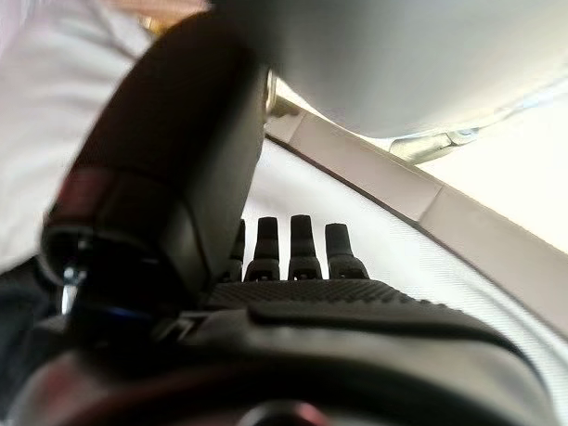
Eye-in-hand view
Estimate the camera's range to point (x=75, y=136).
About 366 mm.
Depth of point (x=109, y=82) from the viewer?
I'd estimate 409 mm.
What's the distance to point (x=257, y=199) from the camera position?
Close to 361 mm.
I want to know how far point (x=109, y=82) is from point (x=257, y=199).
~297 mm
